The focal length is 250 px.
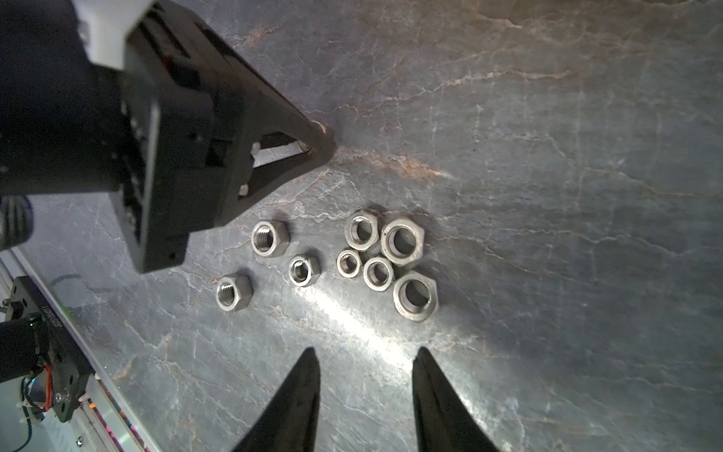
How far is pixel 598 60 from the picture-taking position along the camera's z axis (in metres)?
0.115

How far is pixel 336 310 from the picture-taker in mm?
162

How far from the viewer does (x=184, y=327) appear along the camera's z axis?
0.216 metres

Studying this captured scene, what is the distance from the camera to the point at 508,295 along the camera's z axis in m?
0.126

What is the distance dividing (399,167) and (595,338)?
0.392ft

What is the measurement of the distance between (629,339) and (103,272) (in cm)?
42.0

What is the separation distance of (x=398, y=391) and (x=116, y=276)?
0.970 feet

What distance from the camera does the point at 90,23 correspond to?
2.64 inches

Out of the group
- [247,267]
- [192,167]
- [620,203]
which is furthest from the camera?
[247,267]

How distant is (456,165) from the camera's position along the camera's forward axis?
13.7cm

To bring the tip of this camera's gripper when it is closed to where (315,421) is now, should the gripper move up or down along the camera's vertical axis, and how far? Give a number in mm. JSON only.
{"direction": "down", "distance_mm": 19}

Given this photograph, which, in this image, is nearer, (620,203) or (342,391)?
(620,203)

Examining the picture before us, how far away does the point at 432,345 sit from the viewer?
0.457 feet

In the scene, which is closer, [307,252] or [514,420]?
[514,420]

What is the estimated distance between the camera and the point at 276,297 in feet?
0.589

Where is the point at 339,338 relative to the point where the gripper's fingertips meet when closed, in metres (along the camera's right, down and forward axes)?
(-0.015, 0.019, 0.065)

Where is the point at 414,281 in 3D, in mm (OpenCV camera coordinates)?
(29, 32, 142)

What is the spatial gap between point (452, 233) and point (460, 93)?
71mm

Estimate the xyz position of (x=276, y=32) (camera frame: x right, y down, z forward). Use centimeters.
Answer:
(-6.4, -12.9, 18.6)

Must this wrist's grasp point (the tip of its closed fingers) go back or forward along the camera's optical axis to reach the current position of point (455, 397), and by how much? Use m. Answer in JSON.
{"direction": "back", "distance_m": 0.023}

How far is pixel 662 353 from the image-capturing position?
0.105 m

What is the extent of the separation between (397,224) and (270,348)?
0.126 m

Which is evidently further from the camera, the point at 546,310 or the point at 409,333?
the point at 409,333

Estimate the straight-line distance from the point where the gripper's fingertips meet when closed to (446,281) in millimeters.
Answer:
65

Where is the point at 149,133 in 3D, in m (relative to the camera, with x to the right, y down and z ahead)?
(-0.056, -0.021, 0.066)

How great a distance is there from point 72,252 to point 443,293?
0.410 meters

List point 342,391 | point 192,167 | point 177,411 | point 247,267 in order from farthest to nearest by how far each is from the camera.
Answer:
1. point 177,411
2. point 247,267
3. point 342,391
4. point 192,167
